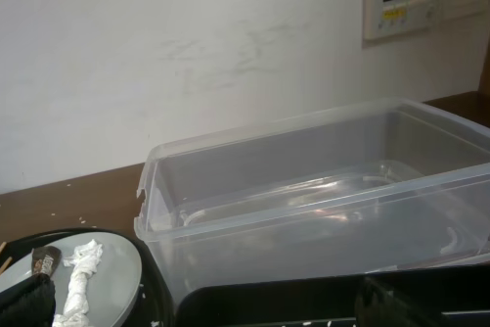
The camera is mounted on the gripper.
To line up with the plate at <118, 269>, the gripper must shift left.
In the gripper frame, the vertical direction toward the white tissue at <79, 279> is down.
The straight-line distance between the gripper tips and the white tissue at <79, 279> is 30.2 cm.
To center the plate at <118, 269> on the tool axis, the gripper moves 10.0 cm left and 18.2 cm down.
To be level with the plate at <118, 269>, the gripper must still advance 21.7 cm.
